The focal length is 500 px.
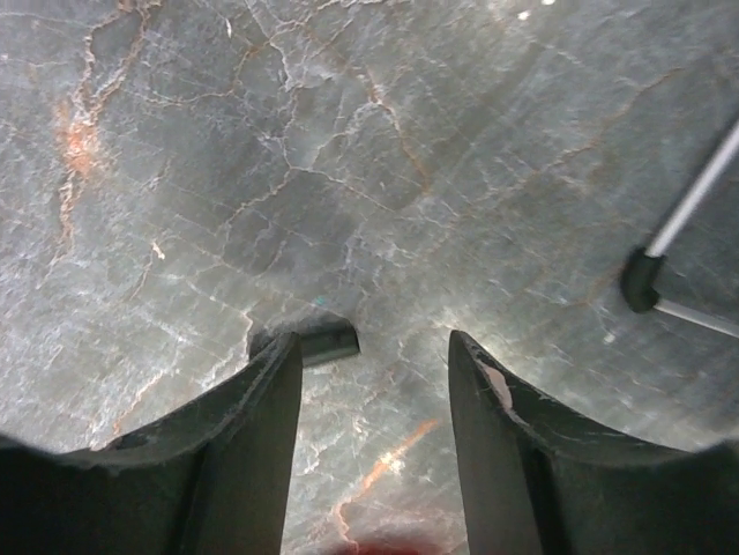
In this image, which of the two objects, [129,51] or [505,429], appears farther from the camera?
[129,51]

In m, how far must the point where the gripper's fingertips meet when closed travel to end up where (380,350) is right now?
0.045

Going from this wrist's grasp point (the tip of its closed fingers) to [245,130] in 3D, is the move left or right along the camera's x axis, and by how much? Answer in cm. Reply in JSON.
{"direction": "left", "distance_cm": 3.7}

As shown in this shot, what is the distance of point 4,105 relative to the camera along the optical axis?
0.436ft

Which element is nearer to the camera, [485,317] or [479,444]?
[479,444]

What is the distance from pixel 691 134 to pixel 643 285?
57mm

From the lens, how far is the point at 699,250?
18.3 centimetres

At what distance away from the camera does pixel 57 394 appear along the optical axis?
18.8 cm

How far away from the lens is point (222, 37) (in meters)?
0.130

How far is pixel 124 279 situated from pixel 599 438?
0.149 meters

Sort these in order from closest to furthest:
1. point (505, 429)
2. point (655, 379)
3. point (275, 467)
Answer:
point (505, 429) → point (275, 467) → point (655, 379)

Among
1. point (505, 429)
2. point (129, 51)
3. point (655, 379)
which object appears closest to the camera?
point (505, 429)

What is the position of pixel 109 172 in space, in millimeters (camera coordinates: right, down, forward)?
(-75, -30, 145)

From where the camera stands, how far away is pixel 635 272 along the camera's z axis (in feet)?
0.608

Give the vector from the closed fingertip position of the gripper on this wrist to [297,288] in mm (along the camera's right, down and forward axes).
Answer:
(-26, -15, 25)

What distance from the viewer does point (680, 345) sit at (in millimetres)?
210

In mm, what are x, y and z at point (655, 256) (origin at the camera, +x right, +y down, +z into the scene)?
(106, -8, 181)

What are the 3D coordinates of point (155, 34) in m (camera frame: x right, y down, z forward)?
(-0.054, -0.062, 0.128)

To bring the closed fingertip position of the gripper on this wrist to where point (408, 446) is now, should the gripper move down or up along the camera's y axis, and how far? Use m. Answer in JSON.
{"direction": "down", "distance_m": 0.058}

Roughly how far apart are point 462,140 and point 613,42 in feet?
0.164

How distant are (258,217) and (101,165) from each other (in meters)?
0.046

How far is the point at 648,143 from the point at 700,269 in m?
0.063

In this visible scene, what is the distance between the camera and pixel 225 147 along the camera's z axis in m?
0.145

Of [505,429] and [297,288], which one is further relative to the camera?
[297,288]

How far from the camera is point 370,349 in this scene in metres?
0.193

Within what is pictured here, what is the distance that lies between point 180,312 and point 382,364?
0.078 m

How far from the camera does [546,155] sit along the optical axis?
0.157 metres
